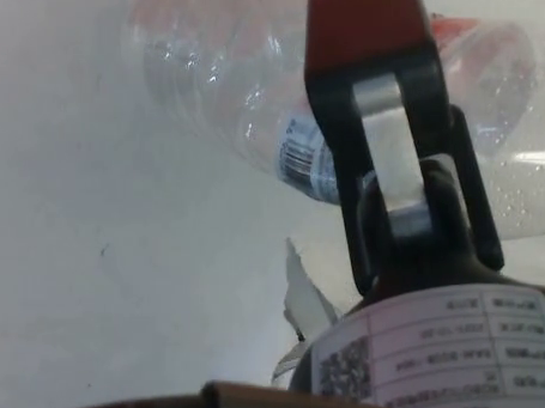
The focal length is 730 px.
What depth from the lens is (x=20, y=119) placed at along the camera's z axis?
511mm

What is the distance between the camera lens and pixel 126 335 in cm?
70.7

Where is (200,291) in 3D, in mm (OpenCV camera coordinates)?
(-65, 80, 670)

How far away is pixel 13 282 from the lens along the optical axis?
0.64 metres

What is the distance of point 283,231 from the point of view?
0.62 metres

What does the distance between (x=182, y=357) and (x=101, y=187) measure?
0.25 meters

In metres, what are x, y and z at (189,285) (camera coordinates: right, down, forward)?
(-0.074, 0.074, 0.663)

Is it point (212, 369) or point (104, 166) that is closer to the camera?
point (104, 166)

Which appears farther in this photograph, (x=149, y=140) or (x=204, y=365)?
(x=204, y=365)

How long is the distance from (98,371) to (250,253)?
0.23 m

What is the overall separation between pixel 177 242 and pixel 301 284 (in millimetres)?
127

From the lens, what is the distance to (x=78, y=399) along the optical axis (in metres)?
0.78

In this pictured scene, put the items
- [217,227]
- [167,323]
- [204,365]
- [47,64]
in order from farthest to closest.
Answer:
[204,365], [167,323], [217,227], [47,64]

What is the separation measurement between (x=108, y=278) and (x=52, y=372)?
15.7cm

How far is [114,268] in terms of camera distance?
635 millimetres

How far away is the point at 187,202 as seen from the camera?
58.7 cm

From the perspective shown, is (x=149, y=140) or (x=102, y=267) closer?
(x=149, y=140)

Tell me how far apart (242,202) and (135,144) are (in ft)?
0.34

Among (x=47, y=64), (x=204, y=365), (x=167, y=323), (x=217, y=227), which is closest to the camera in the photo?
(x=47, y=64)

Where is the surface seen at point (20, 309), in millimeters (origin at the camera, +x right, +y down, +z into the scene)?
(-222, 93, 661)

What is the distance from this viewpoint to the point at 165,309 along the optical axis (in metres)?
0.68

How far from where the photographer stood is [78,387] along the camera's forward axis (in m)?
0.76

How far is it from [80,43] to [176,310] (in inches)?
11.67
